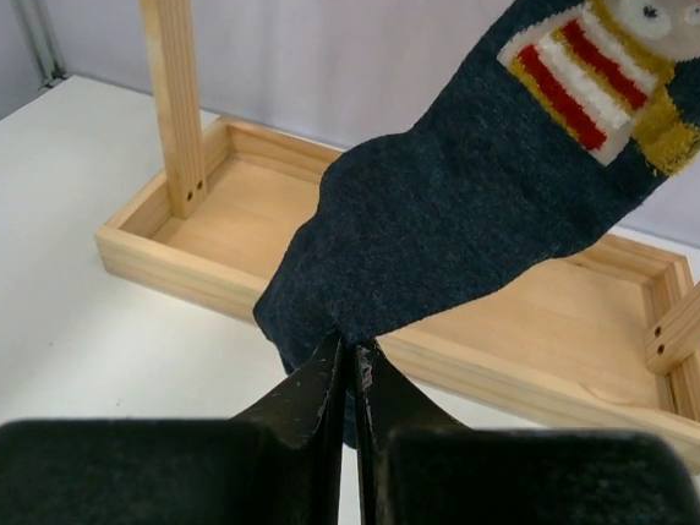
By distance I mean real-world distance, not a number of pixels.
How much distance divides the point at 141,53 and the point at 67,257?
0.364 metres

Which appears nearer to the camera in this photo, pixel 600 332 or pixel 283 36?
pixel 600 332

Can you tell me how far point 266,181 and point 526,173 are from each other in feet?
1.555

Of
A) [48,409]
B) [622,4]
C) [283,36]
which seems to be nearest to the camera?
[622,4]

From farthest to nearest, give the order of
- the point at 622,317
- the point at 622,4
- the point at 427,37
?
1. the point at 427,37
2. the point at 622,317
3. the point at 622,4

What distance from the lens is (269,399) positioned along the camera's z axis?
0.294 ft

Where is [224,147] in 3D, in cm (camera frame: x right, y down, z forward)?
(-15.3, -14.1, 59.0)

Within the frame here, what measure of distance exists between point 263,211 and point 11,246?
25.1 centimetres

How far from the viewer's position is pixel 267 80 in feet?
2.190

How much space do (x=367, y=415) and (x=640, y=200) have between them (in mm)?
100

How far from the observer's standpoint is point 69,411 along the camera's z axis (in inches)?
14.59

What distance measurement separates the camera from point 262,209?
0.552m

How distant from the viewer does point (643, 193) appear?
128mm

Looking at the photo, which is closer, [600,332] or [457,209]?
[457,209]

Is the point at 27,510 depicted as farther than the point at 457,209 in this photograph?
No

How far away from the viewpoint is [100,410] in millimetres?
374

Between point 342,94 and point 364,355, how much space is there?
23.38 inches

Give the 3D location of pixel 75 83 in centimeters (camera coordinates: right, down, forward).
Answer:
(-39.6, -25.8, 69.4)

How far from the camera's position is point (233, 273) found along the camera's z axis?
1.384 ft

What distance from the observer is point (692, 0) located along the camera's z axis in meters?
0.121

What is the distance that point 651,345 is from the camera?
0.473 metres

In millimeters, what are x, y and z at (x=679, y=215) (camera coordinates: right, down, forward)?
(449, -63, 636)

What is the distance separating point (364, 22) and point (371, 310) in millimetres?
543
